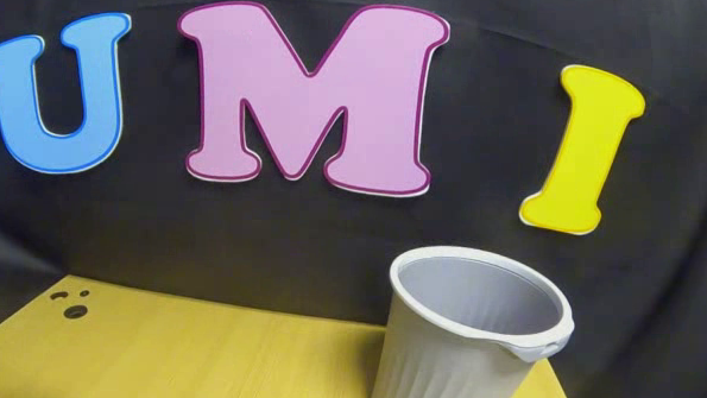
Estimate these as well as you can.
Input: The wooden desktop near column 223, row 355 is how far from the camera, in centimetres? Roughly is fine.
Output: 47 centimetres
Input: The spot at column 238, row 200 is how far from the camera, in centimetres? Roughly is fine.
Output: 52 centimetres
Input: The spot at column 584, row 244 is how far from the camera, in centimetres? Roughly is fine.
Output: 54 centimetres
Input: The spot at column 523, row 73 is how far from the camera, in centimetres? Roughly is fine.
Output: 45 centimetres
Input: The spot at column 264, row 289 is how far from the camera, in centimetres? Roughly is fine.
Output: 58 centimetres
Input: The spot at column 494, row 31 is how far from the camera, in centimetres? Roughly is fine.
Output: 42 centimetres
